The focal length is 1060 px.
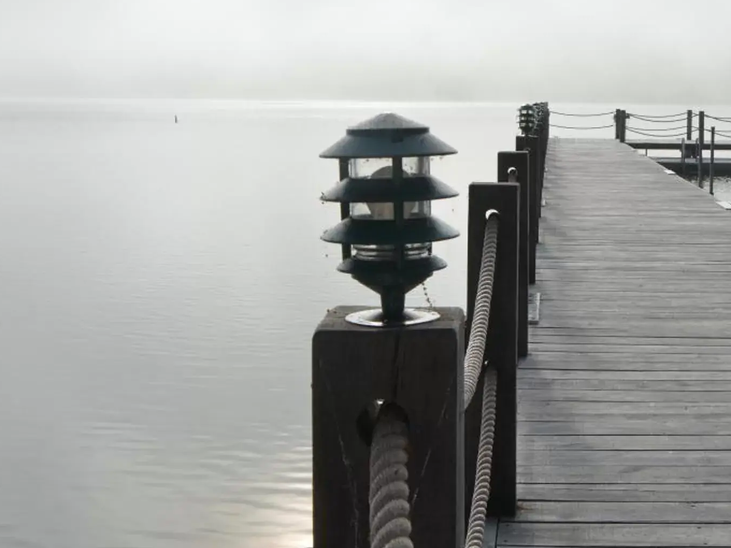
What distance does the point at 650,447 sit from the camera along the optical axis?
3.39 meters

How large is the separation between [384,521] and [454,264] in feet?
55.4

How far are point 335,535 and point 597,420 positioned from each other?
2.34 m

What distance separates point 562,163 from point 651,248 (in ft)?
31.7

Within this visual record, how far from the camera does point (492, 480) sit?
284 cm

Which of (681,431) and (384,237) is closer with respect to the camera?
(384,237)

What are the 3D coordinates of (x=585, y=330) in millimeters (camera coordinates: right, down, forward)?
(1065, 278, 5115)

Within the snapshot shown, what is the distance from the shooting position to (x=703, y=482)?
306cm

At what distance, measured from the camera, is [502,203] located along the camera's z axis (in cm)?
312

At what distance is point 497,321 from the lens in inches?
111

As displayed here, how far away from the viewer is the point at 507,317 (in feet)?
9.33

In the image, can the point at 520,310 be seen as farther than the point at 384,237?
Yes

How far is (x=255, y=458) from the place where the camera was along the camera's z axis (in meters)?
8.98

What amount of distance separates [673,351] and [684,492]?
175 centimetres

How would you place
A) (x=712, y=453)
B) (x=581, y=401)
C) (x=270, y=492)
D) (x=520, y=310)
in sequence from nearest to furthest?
(x=712, y=453) → (x=581, y=401) → (x=520, y=310) → (x=270, y=492)

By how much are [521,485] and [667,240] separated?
18.3 ft

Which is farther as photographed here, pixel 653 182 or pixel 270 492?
pixel 653 182

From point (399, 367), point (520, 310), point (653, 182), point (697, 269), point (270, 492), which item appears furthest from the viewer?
point (653, 182)

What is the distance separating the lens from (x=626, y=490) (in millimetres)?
3036

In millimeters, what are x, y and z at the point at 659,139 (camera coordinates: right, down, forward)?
(8549, -3883, 29970)

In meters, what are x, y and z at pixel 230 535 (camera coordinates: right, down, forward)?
(-0.87, 1.74, 7.56)

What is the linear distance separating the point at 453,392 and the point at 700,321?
416 cm

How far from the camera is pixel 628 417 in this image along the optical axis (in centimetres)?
371
